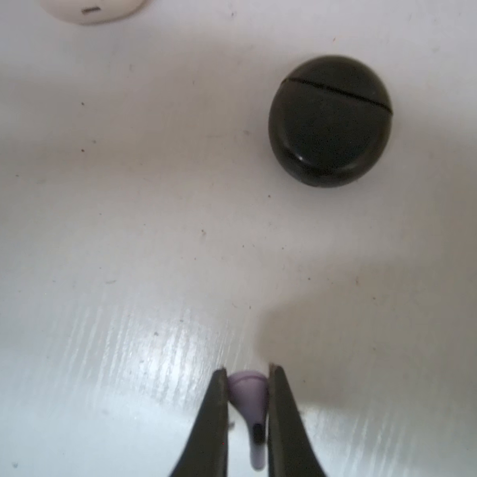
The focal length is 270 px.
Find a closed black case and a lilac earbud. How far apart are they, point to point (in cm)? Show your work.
Closed black case: at (330, 119), depth: about 10.5 cm
Lilac earbud: at (248, 392), depth: about 9.5 cm
Offset in the image plane: about 10.0 cm
Depth offset = 10.5 - 9.5 = 1.0 cm
Distance = sqrt(offset in the image plane^2 + depth offset^2) = sqrt(10.0^2 + 1.0^2) = 10.0 cm
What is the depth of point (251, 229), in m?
0.12
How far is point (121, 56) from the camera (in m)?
0.13
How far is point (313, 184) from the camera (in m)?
0.11
